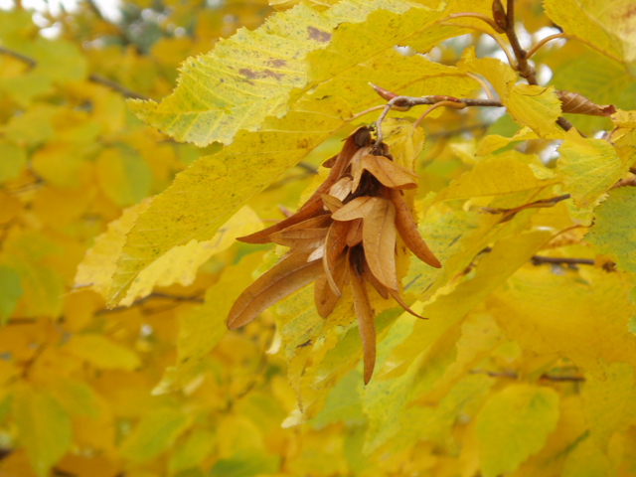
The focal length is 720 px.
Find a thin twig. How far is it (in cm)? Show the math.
Location: (424, 102)
Endpoints: (380, 114), (500, 102)
Size in the image = √((500 − 380)² + (114 − 102)²) = 121 px
Physical size ≈ 3.0 cm
Depth = focal length × physical size / size in the image = 720 × 3.0 / 121 = 17.9 cm
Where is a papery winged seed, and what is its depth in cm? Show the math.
Location: (364, 323)
Endpoints: (353, 265), (368, 383)
Size in the image = √((368 − 353)² + (383 − 265)²) = 119 px
Physical size ≈ 2.6 cm
Depth = focal length × physical size / size in the image = 720 × 2.6 / 119 = 15.7 cm
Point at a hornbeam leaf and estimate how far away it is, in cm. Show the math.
Location: (222, 186)
Endpoints: (108, 293), (341, 100)
Size in the image = √((341 − 108)² + (293 − 100)²) = 303 px
Physical size ≈ 7.0 cm
Depth = focal length × physical size / size in the image = 720 × 7.0 / 303 = 16.6 cm
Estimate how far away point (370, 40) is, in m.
0.162
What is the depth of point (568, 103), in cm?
18.1
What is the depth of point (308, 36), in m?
0.173
